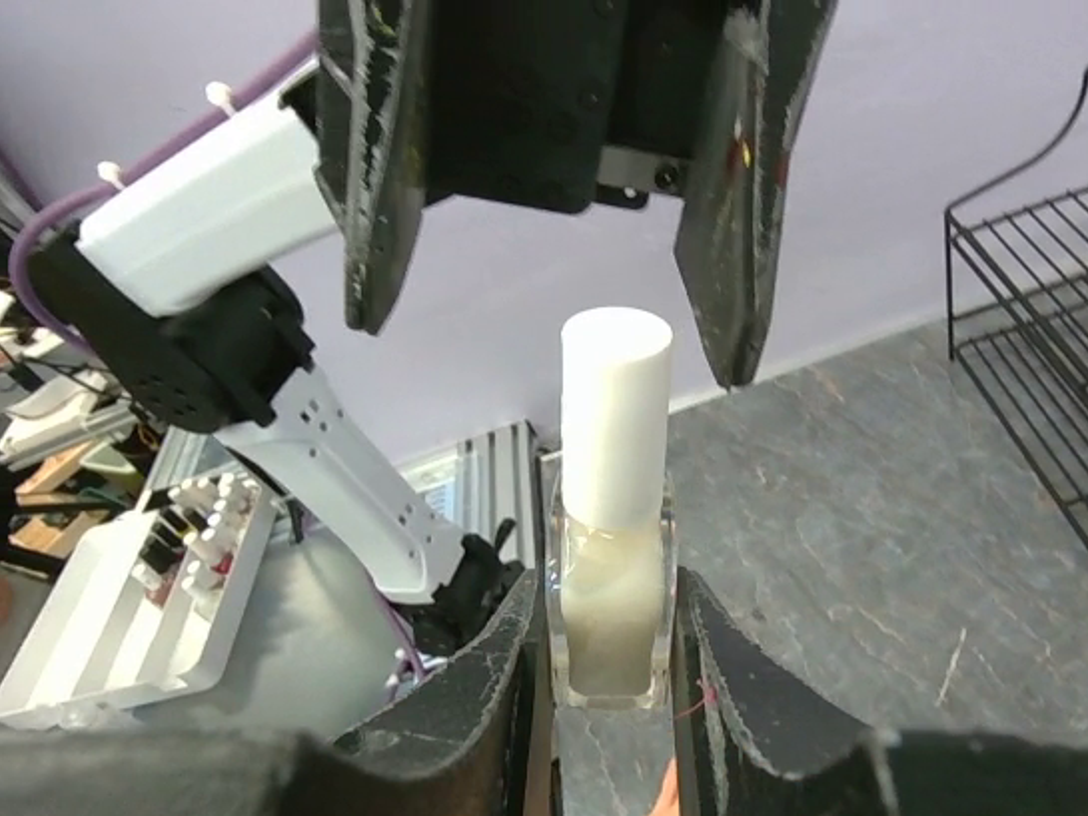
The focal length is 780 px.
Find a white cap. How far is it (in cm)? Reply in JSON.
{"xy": [615, 394], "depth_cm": 10.6}
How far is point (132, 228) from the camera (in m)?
0.368
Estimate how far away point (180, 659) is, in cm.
81.3
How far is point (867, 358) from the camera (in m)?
0.819
